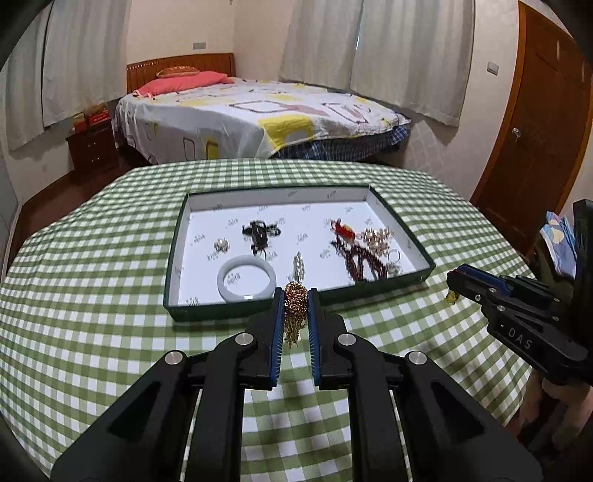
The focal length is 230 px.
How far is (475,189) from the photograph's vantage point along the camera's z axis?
1.352 metres

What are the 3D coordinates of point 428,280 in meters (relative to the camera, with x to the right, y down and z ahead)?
(0.193, 0.060, 0.292)

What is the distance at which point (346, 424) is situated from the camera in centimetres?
15.1

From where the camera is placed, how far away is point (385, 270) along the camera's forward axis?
28.5 centimetres

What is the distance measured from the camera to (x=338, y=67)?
1.460m

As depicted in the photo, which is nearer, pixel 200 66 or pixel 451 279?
pixel 451 279

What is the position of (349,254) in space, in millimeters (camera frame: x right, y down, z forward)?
(71, 21, 305)

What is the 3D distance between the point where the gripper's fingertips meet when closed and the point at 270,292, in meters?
0.126

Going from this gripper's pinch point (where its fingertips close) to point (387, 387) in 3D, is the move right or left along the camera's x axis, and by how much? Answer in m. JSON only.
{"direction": "right", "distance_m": 0.026}

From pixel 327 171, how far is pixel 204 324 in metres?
0.464

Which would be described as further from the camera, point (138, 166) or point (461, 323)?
point (138, 166)

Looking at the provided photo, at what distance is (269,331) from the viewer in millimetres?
83

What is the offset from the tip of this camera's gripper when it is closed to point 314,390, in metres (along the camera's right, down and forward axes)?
(0.016, 0.105, 0.047)

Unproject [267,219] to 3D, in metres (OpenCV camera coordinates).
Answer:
(-0.045, -0.031, 0.353)

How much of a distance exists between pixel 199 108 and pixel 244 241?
661mm

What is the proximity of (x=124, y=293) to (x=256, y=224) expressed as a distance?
0.206 m

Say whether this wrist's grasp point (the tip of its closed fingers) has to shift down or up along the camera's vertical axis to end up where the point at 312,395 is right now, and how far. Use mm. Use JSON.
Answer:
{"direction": "down", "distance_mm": 108}

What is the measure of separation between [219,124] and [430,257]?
2.227ft

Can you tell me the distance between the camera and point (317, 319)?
0.091 m

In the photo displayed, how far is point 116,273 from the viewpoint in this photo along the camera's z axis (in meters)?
0.239

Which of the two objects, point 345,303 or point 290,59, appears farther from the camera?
point 290,59

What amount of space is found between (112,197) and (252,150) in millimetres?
386

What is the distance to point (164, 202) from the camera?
370 mm

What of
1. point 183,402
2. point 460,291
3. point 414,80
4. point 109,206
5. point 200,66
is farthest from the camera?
point 200,66

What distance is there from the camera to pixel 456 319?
24.1cm

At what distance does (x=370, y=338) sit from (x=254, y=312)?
127mm

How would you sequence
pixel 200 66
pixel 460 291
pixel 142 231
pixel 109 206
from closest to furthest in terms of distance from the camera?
1. pixel 460 291
2. pixel 142 231
3. pixel 109 206
4. pixel 200 66
